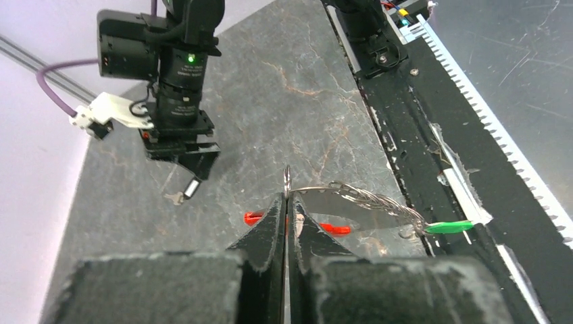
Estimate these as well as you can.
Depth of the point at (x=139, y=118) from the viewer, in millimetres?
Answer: 364
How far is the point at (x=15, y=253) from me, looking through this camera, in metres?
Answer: 0.587
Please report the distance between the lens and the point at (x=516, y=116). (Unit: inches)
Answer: 13.1
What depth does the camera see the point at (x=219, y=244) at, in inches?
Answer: 17.4
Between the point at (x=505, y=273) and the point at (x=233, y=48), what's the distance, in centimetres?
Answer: 63.8
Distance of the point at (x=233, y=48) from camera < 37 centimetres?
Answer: no
